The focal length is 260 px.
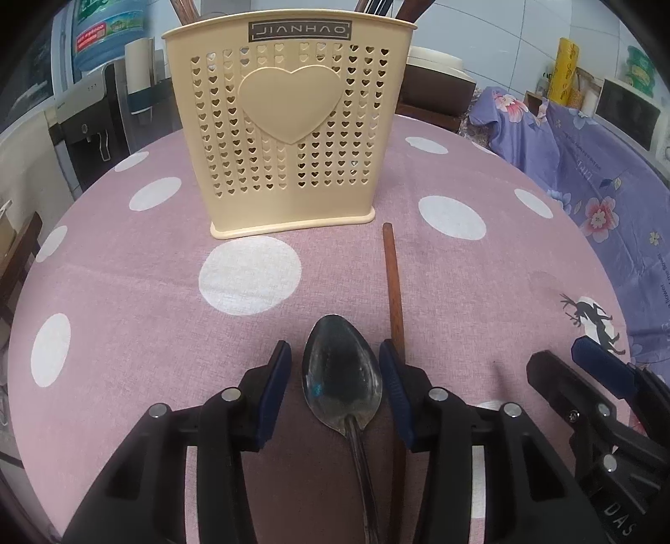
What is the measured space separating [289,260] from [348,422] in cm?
10.9

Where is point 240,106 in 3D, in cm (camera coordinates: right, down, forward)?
(-5.2, -9.5, 10.9)

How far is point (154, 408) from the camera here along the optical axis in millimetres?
62

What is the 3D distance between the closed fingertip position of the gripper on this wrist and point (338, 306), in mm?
27

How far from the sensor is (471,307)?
15.4 centimetres

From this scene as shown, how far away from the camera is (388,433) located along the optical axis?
104 mm

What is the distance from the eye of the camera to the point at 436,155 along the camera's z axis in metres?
0.318

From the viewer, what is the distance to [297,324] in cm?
14.0

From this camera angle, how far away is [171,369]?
115 mm

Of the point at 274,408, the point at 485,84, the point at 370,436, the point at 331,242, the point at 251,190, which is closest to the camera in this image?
the point at 274,408

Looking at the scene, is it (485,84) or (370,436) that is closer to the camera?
(370,436)

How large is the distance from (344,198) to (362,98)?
0.250ft

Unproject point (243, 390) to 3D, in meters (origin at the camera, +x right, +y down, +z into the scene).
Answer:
(-0.033, 0.039, 0.082)

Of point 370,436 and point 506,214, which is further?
point 506,214

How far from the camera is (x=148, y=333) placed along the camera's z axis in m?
0.126

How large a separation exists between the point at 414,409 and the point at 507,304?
134mm

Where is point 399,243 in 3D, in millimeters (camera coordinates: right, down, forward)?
(48, -28, 188)

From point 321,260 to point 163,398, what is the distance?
13.1 centimetres

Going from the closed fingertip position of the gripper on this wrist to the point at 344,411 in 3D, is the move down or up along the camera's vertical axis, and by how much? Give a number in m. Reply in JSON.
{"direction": "down", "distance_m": 0.023}

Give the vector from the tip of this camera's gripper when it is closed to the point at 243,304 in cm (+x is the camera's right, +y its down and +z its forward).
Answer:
(-5.5, -2.1, 1.5)

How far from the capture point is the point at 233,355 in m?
0.125

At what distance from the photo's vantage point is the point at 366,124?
13.6 centimetres

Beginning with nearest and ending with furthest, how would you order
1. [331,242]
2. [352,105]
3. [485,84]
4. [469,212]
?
[352,105], [331,242], [469,212], [485,84]

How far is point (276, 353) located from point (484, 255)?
0.179 meters

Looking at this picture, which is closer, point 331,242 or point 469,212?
point 331,242

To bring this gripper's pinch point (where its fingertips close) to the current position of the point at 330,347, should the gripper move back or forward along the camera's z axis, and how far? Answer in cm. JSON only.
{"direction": "back", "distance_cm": 1.8}

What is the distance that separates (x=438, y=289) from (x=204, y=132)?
177mm
